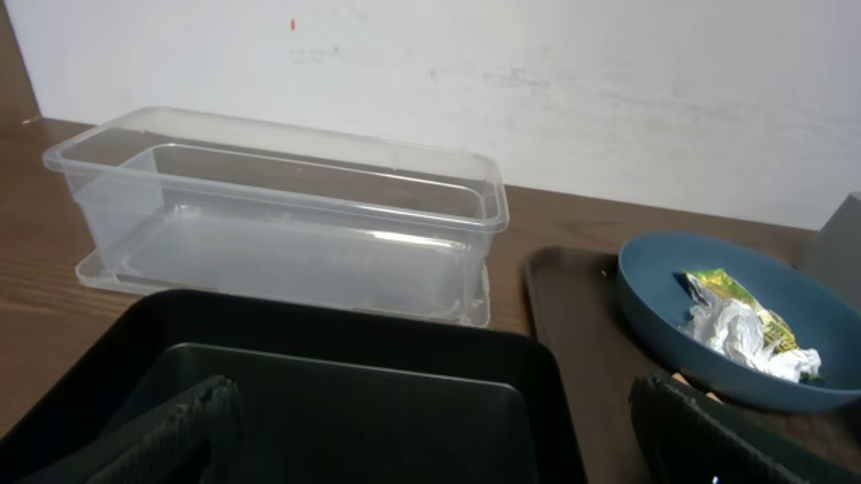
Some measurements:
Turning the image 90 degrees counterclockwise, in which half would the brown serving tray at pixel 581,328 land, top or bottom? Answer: top
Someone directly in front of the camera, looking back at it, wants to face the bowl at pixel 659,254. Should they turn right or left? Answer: left
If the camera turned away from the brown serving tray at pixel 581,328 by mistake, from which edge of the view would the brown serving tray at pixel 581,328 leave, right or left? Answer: right
